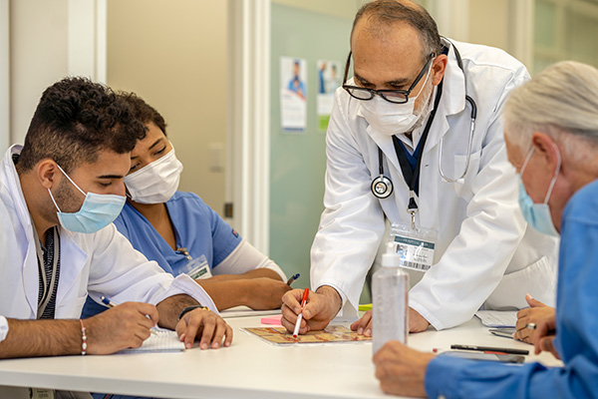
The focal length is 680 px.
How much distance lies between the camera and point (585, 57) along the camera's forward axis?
4832 millimetres

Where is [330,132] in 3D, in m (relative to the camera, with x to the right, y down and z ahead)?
(0.11, -0.23, 2.29)

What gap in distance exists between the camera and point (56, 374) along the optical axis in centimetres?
131

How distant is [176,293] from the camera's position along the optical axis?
1.92 m

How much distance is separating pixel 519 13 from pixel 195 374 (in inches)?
153

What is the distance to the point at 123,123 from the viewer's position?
5.96 feet

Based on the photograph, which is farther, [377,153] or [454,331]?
[377,153]

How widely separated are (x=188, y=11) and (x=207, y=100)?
0.58m

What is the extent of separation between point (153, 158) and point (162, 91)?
7.02 ft

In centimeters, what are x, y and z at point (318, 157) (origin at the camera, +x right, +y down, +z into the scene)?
(11, -23, 371)

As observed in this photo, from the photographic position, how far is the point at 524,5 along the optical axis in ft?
14.6

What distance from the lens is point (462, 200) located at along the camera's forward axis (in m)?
2.08

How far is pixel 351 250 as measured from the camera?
203 cm

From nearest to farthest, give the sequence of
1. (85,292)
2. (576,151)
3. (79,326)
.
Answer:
1. (576,151)
2. (79,326)
3. (85,292)

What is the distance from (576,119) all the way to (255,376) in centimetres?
71

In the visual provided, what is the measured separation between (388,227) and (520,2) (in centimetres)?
237

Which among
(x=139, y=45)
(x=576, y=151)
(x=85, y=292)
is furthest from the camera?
(x=139, y=45)

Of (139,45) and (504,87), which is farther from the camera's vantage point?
(139,45)

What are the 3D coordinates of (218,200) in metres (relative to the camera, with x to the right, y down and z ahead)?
(-0.53, 0.01, 4.47)

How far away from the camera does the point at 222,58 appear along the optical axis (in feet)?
14.8

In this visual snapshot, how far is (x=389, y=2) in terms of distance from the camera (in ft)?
6.52

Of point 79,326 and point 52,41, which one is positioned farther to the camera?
point 52,41

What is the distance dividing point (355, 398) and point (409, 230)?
3.30ft
